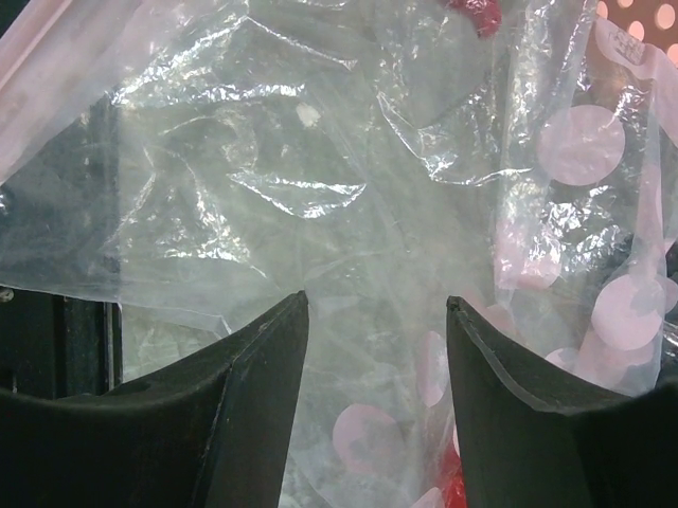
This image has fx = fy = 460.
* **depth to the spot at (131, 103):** 0.189 m
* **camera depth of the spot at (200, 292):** 0.197 m
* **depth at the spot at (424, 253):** 0.207 m
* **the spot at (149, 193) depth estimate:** 0.192 m
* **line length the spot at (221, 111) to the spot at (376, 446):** 0.161 m
